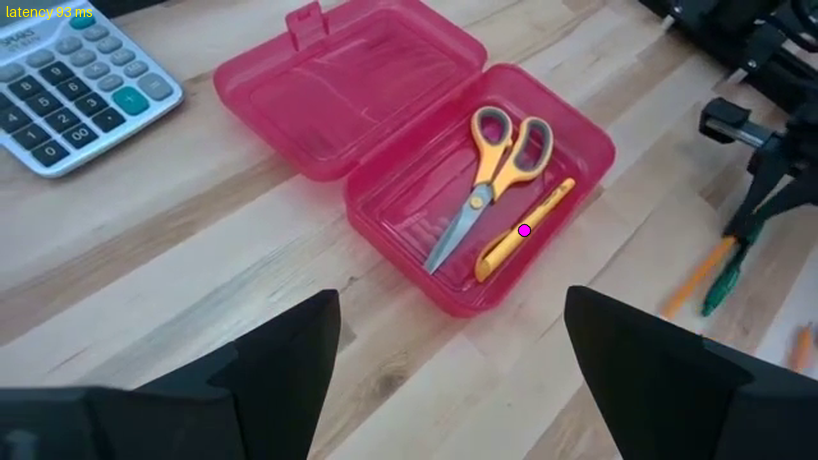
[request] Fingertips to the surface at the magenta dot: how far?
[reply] 24.0cm.
